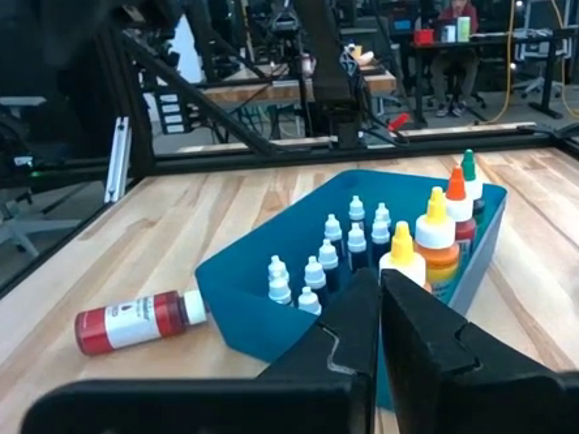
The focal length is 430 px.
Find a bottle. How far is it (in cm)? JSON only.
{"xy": [116, 326], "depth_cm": 32.1}
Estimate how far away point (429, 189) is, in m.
0.450
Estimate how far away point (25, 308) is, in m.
0.393
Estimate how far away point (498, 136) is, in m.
0.758
